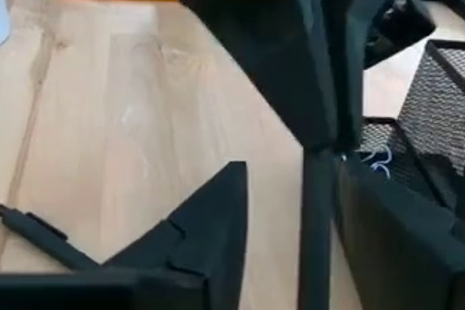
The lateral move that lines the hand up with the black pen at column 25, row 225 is 0.127m to the left.
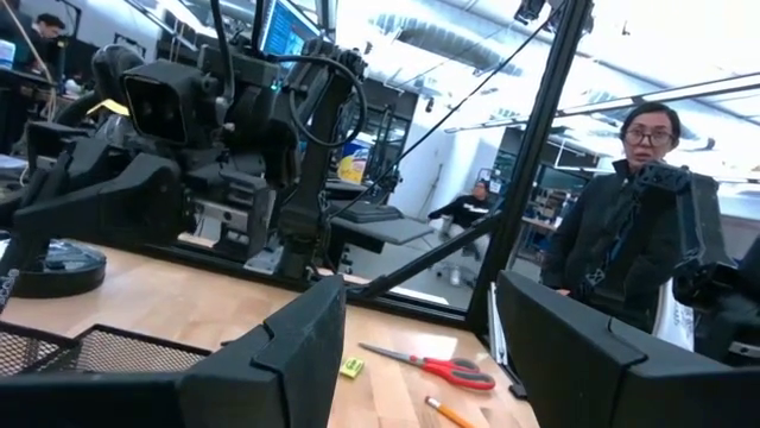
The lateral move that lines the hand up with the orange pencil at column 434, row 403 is 0.048m to the right.
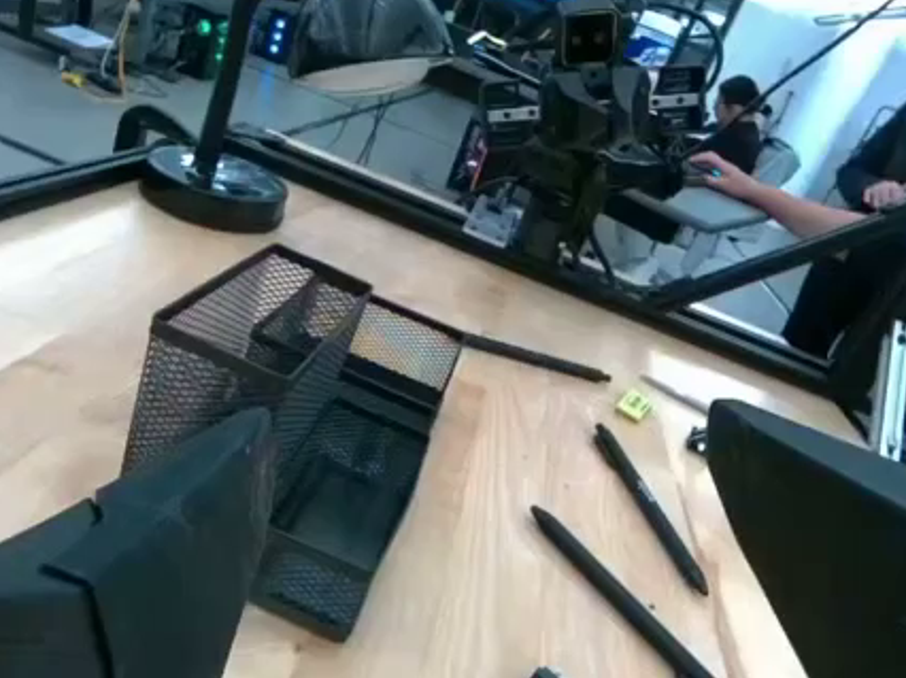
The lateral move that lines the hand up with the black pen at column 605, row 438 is 0.111m to the right.
